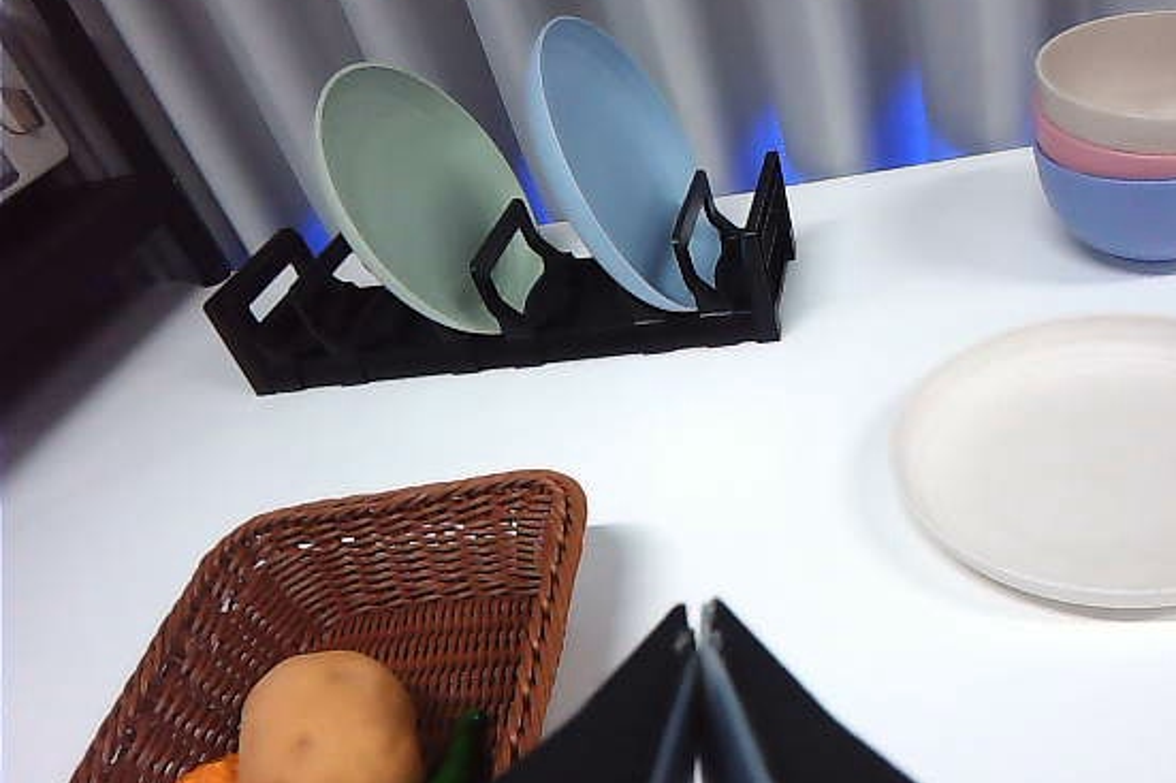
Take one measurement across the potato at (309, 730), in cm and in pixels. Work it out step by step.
True span ~ 6.4 cm
Edges: (242, 730), (415, 730)
Apparent span = 415 - 242 = 173 px
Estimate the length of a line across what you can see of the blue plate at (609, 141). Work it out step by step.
True span ~ 18.7 cm
Edges: (552, 22), (683, 310)
Apparent span = sqrt((683 - 552)**2 + (310 - 22)**2) = 316 px
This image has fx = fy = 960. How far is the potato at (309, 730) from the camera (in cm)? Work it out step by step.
Distance = focal length * true span / apparent span = 960 * 6.4 / 173 = 35.5 cm
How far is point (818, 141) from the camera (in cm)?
77.2
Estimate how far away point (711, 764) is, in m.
0.113
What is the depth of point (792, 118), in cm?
76.8
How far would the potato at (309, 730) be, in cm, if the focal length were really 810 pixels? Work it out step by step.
Distance = focal length * true span / apparent span = 810 * 6.4 / 173 = 30.0 cm
